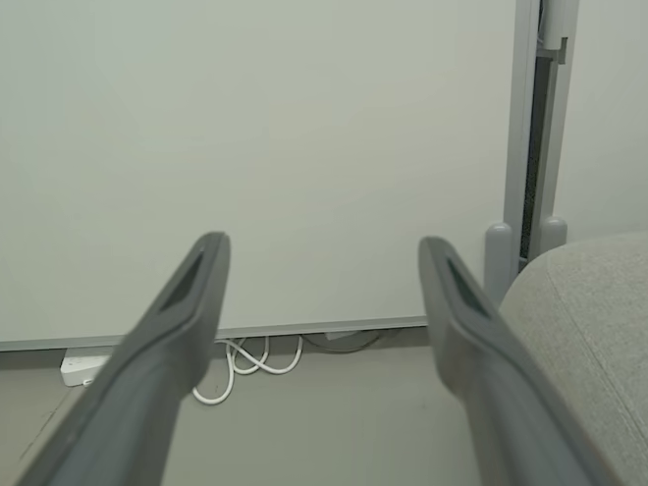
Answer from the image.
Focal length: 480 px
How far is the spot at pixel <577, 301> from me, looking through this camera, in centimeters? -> Roughly 38.2 centimeters.
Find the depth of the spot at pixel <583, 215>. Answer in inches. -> It's about 28.1 inches away.
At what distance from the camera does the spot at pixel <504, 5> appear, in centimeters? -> 57.9 centimeters.
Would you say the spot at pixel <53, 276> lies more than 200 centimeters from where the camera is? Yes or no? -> no
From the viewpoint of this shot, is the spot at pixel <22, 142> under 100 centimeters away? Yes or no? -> yes
